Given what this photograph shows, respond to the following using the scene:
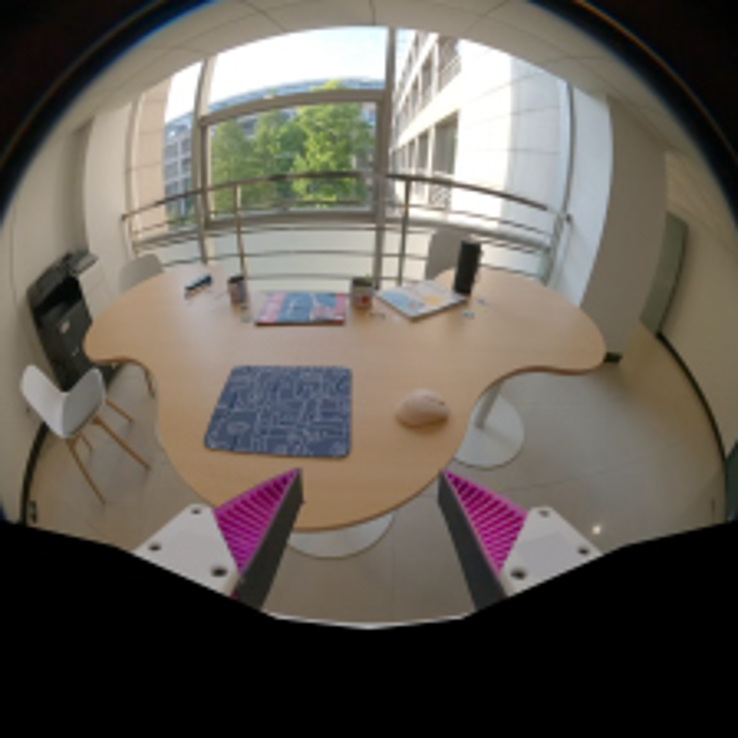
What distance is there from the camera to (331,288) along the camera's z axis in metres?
2.377

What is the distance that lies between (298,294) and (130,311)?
820 mm

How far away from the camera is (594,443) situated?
1401 millimetres

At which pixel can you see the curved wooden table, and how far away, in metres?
(199, 340), 0.765 metres

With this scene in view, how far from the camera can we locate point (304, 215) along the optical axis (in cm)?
200.1

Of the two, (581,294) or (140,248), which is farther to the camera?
(140,248)

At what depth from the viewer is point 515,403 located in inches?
66.39

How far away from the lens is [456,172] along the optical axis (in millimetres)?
1921

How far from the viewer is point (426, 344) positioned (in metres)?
0.792

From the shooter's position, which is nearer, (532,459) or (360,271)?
(532,459)

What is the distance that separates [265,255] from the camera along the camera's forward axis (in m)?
2.127

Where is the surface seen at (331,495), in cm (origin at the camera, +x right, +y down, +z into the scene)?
(-6.4, 21.4, 44.8)

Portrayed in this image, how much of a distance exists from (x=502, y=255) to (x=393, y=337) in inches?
77.24

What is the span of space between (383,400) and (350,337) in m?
0.247

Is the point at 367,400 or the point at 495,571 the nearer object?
the point at 495,571

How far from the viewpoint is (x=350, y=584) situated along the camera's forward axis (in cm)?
87.3

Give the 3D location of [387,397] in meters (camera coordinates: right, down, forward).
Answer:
(0.039, 0.063, 0.633)

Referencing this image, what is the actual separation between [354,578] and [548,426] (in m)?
1.415

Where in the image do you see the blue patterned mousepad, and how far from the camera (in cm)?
[281, 410], 58.4 cm
